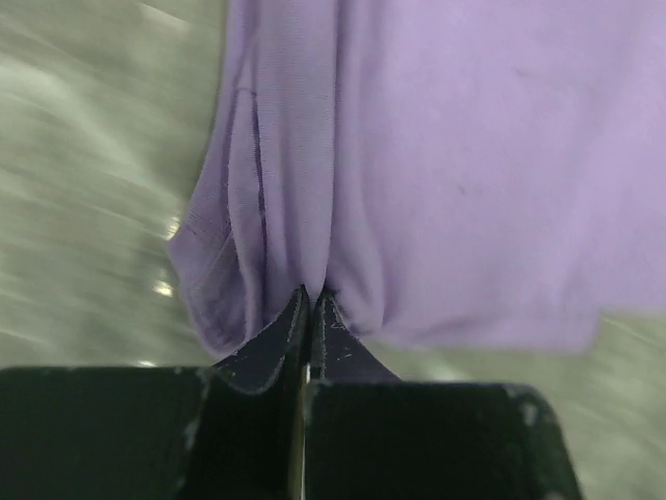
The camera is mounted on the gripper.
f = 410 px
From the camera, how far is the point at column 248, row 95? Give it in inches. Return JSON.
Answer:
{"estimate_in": 5.7}
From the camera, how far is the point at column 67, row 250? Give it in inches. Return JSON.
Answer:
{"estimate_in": 5.5}
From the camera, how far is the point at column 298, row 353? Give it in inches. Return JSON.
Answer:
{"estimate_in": 3.5}
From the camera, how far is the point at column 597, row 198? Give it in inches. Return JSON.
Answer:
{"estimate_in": 7.5}
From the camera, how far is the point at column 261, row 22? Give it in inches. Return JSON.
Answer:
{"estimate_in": 5.6}
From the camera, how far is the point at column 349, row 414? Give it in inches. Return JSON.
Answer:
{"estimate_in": 1.2}
